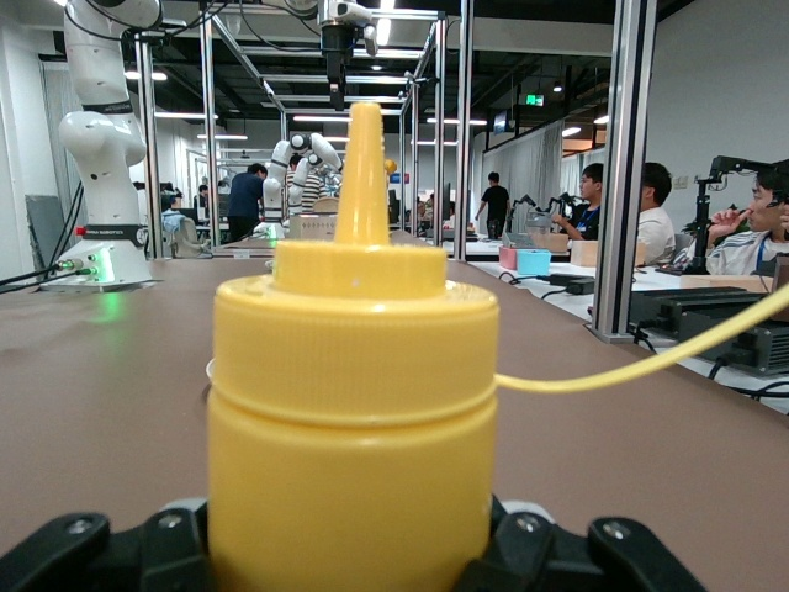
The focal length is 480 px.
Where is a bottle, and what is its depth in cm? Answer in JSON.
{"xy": [354, 408], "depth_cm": 8.3}
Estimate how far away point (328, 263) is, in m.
0.088
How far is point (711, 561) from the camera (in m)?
0.255
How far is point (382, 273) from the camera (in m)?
0.089
